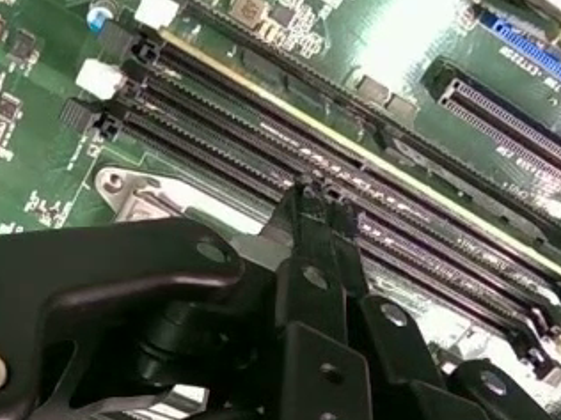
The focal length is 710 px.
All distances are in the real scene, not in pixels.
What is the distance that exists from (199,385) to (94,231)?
0.099 feet

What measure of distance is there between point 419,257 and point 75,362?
5.02 inches

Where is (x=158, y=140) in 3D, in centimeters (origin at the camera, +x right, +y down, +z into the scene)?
(-3.1, -1.7, 18.0)

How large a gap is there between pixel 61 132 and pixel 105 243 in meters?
0.091

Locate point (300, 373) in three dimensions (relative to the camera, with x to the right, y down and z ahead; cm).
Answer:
(0.3, 2.1, 9.0)

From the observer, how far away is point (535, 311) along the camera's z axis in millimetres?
206

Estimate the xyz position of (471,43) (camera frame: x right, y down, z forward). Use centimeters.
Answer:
(4.7, -4.1, 17.8)

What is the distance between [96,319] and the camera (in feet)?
0.309

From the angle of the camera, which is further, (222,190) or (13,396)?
(222,190)

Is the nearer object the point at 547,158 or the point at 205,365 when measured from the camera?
the point at 205,365

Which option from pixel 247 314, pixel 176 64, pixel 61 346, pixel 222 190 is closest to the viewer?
pixel 61 346

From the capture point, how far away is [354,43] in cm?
17.7

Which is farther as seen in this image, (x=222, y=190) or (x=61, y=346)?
(x=222, y=190)

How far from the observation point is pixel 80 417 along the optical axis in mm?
103

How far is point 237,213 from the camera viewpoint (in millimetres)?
194

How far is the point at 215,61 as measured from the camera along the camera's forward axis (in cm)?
14.4

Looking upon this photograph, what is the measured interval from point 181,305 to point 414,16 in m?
0.104

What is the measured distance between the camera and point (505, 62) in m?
0.180

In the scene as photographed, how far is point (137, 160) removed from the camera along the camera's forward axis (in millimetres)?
187

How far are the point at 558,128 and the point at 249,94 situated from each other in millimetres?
82

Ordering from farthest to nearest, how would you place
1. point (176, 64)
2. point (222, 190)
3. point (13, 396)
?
point (222, 190)
point (176, 64)
point (13, 396)

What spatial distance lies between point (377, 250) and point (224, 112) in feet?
0.186

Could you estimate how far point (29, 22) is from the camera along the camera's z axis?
17.2 cm
